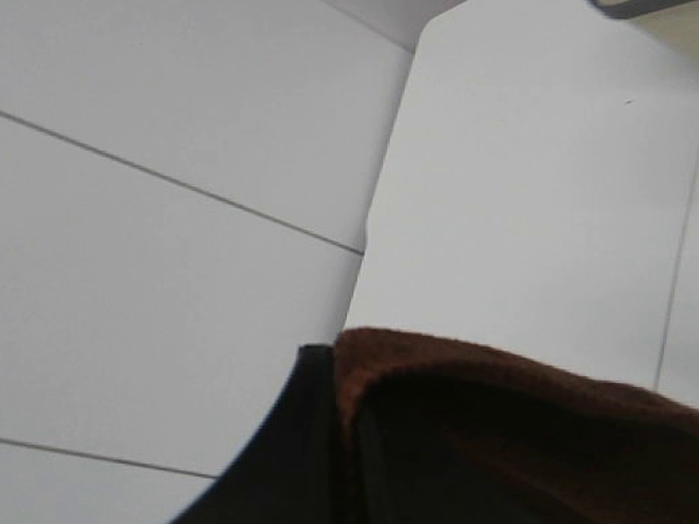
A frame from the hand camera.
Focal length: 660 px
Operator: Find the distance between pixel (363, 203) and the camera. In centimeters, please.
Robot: 119.2 centimeters
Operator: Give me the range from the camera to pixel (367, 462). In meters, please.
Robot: 0.082 meters
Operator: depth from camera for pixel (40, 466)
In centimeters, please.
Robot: 92.2 centimeters
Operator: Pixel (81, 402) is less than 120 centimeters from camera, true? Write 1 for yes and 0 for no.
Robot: 1
